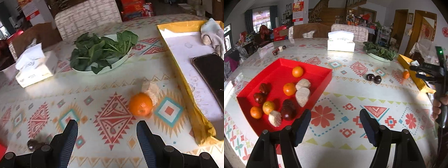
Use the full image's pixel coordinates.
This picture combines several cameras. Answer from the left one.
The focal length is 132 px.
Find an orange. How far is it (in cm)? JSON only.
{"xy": [140, 105], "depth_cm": 18.2}
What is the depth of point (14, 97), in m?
0.393
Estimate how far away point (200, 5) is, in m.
1.747
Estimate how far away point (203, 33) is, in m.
0.245
